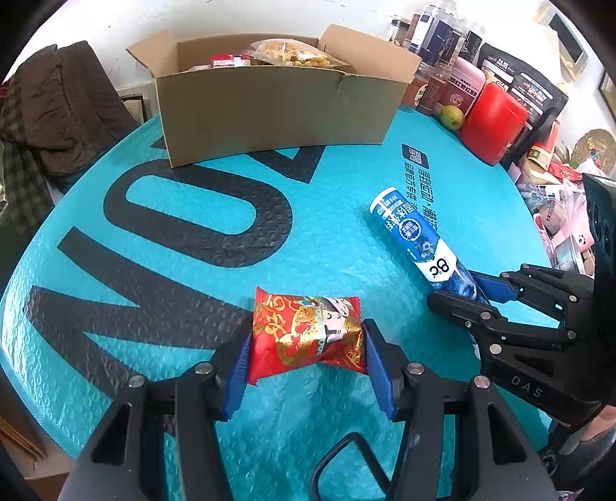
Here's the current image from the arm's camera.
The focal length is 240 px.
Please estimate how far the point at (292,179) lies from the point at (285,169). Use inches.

0.5

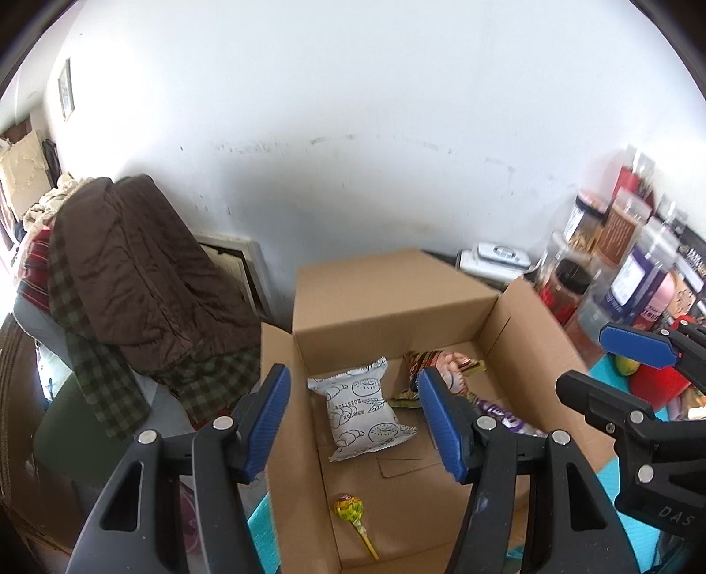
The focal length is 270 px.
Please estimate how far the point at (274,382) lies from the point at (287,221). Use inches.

22.0

